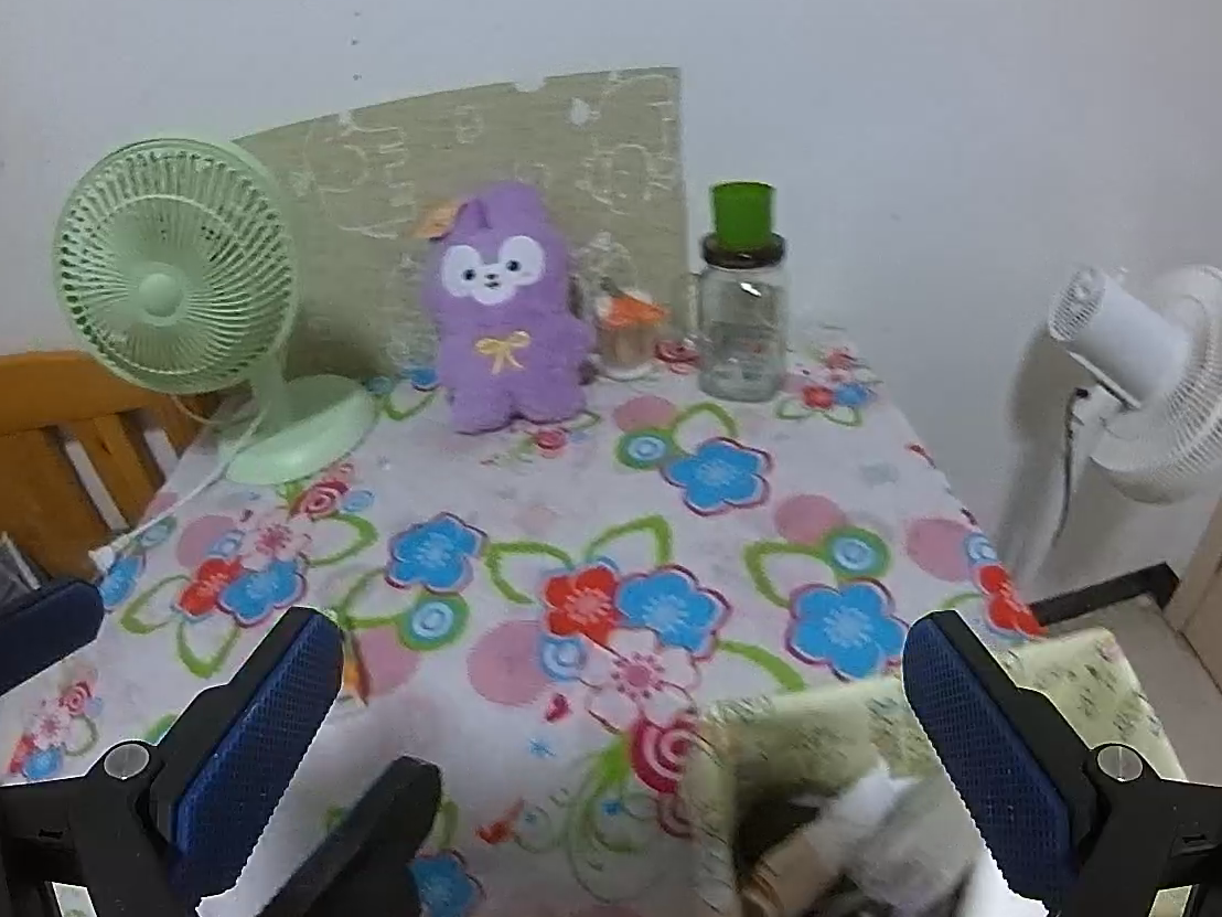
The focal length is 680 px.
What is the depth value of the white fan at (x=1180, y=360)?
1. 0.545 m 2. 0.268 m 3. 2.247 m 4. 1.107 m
1.
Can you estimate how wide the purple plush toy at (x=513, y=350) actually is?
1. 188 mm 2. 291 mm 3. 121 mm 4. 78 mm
3.
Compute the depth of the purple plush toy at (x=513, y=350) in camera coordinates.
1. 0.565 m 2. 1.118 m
1.
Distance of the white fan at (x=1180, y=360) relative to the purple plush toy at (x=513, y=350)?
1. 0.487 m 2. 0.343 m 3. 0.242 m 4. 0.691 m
4.
